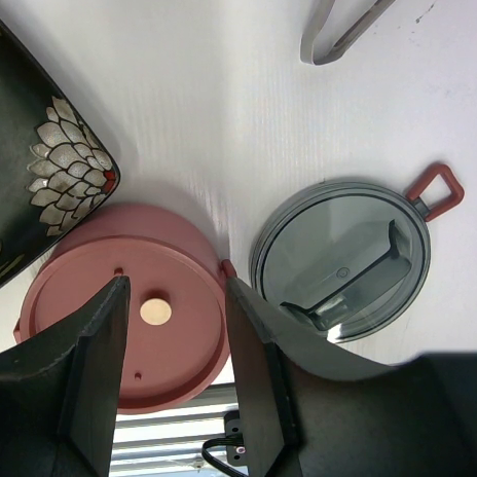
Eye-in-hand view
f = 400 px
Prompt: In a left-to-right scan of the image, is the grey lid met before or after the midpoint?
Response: after

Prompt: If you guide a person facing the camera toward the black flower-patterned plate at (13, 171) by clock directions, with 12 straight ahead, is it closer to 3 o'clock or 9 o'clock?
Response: 3 o'clock

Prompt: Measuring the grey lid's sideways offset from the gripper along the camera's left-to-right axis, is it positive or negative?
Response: positive

